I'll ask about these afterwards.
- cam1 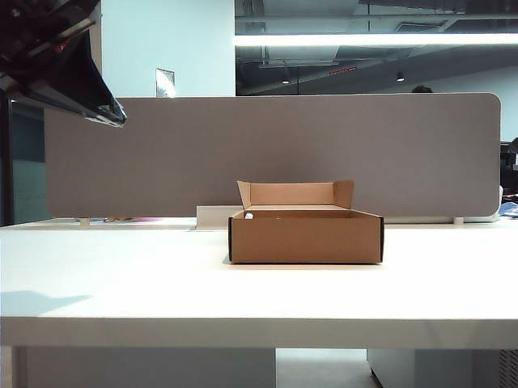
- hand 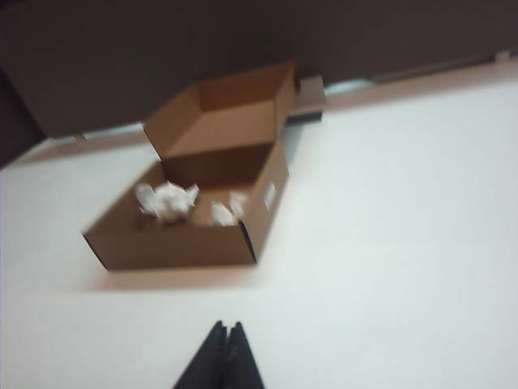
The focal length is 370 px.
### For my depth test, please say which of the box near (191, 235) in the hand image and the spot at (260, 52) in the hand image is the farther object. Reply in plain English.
the spot at (260, 52) in the hand image

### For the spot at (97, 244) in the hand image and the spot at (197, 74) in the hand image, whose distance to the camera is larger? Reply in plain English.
It would be the spot at (197, 74) in the hand image.

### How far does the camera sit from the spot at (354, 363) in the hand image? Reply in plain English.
It's roughly 27.6 centimeters from the lens.

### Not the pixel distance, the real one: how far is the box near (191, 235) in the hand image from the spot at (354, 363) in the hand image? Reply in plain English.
That's roughly 19.6 centimeters.

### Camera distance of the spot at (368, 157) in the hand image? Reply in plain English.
52.5 centimeters or so.

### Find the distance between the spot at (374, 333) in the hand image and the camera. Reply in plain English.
That's 29.2 centimeters.

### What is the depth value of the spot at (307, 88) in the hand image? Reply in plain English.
Close to 75.8 centimeters.

